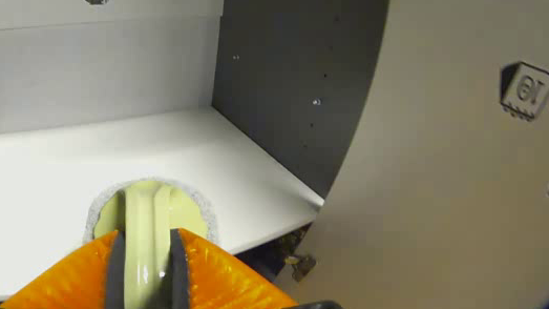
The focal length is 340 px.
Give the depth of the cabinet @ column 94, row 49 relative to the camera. Roughly 0.36 m from the viewpoint.
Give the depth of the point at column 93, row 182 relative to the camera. Roughly 0.33 m from the viewpoint.
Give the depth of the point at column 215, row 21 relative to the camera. Roughly 0.45 m from the viewpoint.
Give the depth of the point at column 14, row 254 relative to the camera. Roughly 0.22 m from the viewpoint.
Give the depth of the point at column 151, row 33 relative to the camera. Roughly 0.40 m from the viewpoint.
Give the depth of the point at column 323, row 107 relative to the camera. Roughly 0.35 m from the viewpoint.
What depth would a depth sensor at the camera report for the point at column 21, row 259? 0.22 m from the camera.
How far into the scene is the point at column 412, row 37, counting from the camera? Its depth is about 0.24 m.
